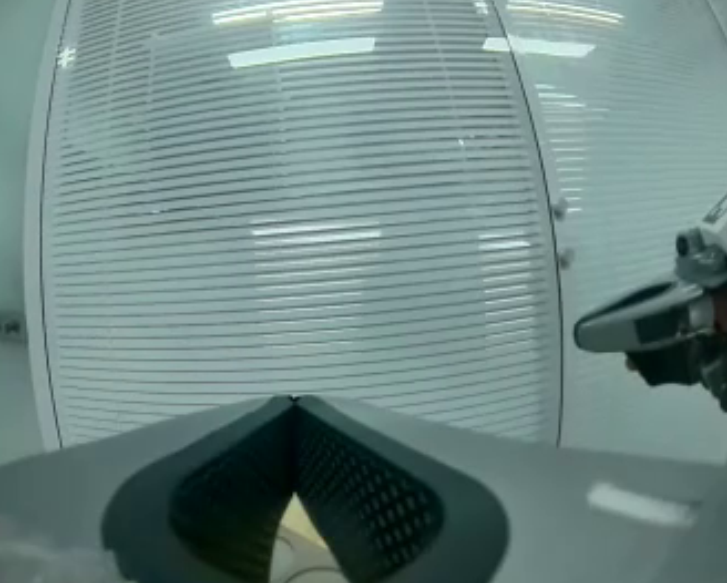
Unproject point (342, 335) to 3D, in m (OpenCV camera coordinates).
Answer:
(-0.038, 0.083, 0.634)

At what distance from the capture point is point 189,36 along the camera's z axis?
0.525 meters

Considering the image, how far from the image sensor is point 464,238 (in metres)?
0.655

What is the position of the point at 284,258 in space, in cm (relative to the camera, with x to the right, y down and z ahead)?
(-14.4, -5.9, 60.5)

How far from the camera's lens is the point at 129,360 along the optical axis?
0.575m

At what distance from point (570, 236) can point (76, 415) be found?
113.7 centimetres

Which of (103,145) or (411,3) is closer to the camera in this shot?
(103,145)

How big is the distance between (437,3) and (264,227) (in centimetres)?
65.4

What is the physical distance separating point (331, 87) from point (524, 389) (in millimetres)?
733

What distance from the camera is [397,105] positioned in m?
0.613

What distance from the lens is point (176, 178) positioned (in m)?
0.557

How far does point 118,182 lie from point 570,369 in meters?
1.037

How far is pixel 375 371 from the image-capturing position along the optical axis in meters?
0.650

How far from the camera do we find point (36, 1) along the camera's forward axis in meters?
0.419

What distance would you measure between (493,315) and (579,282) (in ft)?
0.724

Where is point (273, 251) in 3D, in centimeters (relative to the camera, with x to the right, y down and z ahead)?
(-16.4, -7.2, 60.1)

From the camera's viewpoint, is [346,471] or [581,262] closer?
[346,471]

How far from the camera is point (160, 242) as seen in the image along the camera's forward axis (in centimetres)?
56.4

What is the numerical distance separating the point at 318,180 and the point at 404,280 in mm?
249

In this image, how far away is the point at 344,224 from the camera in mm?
617

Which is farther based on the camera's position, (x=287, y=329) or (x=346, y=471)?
(x=287, y=329)
